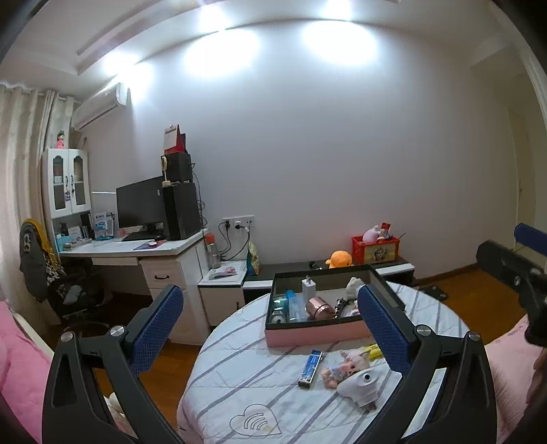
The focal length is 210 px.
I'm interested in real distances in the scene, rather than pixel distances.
How far would I have to move to get from the spot at pixel [121, 130] to the spot at pixel [418, 271] in a straight line? Use a full sentence.
The distance separating the spot at pixel [121, 130] and the spot at pixel [418, 271] is roughly 3.05 m.

Estimate depth: the spot at pixel [159, 222]. Use a full sentence.
In camera coordinates, the spot at pixel [159, 222] has a depth of 1.43 m.

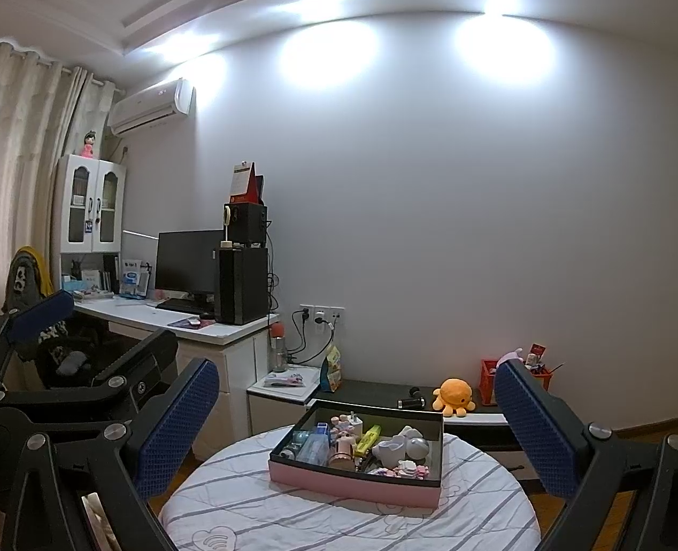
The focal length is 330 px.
How far would I have to move to get from the spot at pixel [590, 108] to the spot at pixel [484, 163] in a straight line? Use a full sentence.
The distance separating the spot at pixel [590, 108] and the spot at pixel [484, 163] is roughly 0.78 m.

Estimate depth: the spot at pixel [271, 85]. Use a full sentence.
In camera coordinates, the spot at pixel [271, 85] has a depth of 1.73 m.

